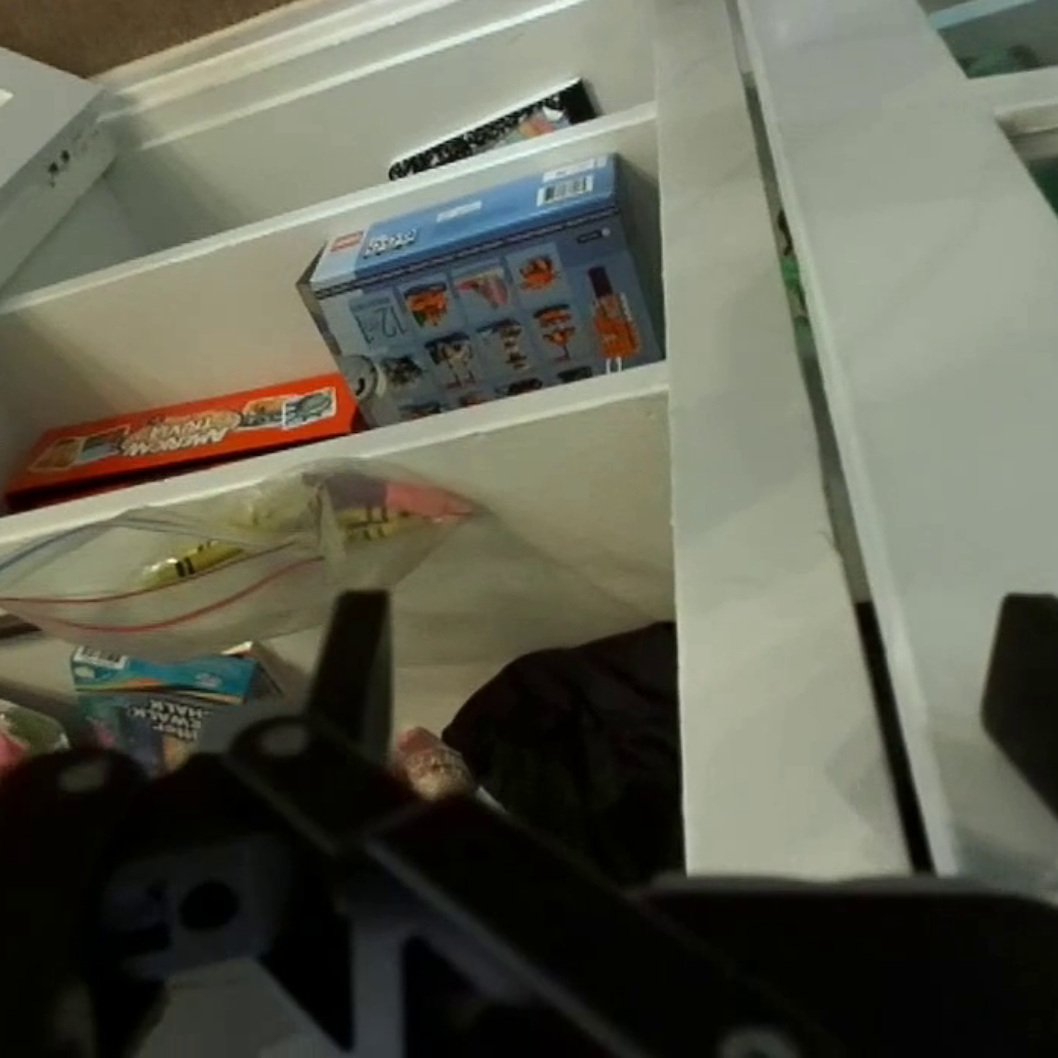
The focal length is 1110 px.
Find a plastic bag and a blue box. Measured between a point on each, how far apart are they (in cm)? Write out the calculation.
Plastic bag: pixel (224, 563), depth ≈ 39.7 cm
Blue box: pixel (482, 300), depth ≈ 67.1 cm
Difference in the image plane ≈ 17.4 cm
Depth difference = 67.1 − 39.7 = 27.4 cm
Straight-line distance = √(difference in the image plane² + depth difference²) = √(17.4² + 27.4²) = 32.5 cm
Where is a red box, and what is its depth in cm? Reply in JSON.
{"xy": [181, 433], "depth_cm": 78.5}
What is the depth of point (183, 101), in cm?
99.6
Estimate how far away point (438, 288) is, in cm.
66.7
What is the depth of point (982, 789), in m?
0.16
